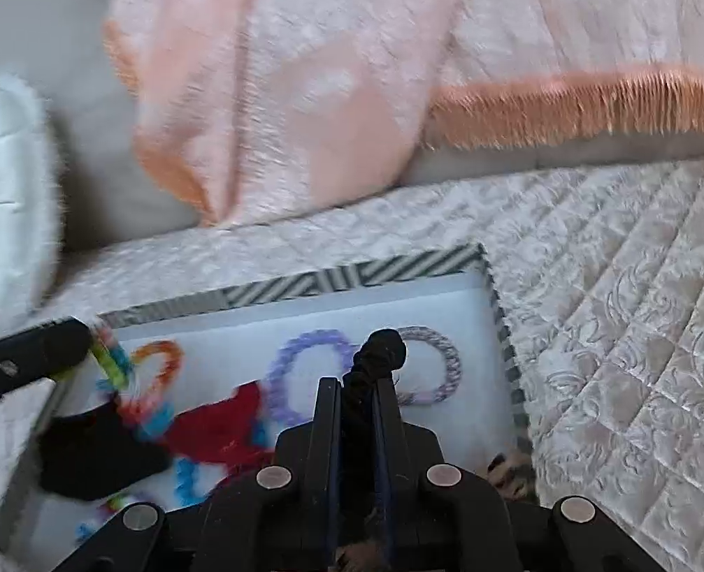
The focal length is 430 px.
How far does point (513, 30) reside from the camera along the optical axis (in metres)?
0.270

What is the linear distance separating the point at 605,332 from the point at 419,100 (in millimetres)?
221

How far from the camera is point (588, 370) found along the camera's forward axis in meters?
0.205

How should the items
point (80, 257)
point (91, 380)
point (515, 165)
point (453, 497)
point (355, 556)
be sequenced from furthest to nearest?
point (80, 257) > point (515, 165) > point (91, 380) > point (355, 556) > point (453, 497)

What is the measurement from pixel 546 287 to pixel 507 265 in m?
0.034

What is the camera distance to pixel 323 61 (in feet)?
1.079

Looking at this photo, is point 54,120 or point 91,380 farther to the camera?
point 54,120

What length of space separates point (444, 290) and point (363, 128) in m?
0.162

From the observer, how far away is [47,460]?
8.09 inches

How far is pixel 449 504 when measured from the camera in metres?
0.070

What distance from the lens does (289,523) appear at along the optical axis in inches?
2.78

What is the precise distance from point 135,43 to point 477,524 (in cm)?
51.5

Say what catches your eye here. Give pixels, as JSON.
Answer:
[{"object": "grey-and-lilac bead ring", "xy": [433, 364]}, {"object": "black ruffled hair-tie ring", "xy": [377, 353]}, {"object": "purple bead ring", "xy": [304, 367]}]

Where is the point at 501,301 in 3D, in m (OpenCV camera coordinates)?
(0.077, 0.008, 0.212)

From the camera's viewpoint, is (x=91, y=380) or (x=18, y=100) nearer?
(x=91, y=380)

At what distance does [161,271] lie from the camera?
0.431 m

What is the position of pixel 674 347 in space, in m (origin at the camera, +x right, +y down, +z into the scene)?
(0.182, 0.035, 0.192)

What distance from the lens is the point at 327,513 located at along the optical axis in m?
0.072
